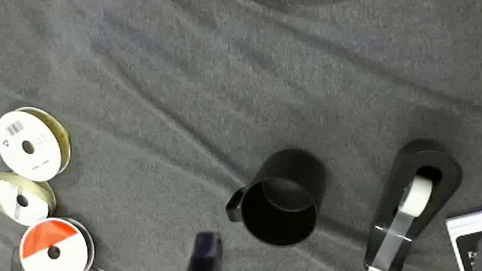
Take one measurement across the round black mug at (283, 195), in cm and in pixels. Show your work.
Physical span: about 11.8 cm
Edge pixels: (256, 237), (311, 155)
Span in pixels = sqrt((311 - 256)^2 + (237 - 155)^2) = 99 px
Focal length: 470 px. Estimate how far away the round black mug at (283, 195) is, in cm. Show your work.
Distance = focal length * physical span / span in pixels = 470 * 11.8 / 99 = 56.0 cm
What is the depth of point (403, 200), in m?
0.516
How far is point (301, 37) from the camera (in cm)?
51.4
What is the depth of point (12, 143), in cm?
65.1
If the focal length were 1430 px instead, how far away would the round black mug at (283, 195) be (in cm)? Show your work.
Distance = focal length * physical span / span in pixels = 1430 * 11.8 / 99 = 170.4 cm
